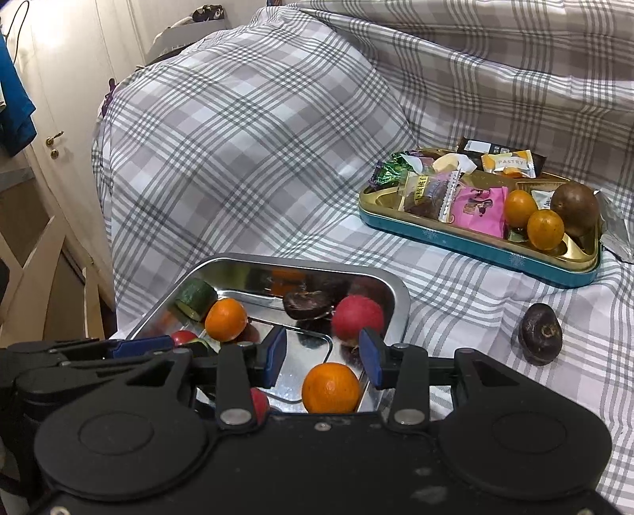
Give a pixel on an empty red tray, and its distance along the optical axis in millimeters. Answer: I don't see an empty red tray.
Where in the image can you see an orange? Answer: column 331, row 388
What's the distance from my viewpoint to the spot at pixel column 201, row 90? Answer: The camera is 348 mm from the spot at pixel column 201, row 90.
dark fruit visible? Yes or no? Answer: Yes
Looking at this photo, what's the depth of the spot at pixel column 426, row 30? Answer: It's about 338 mm away.
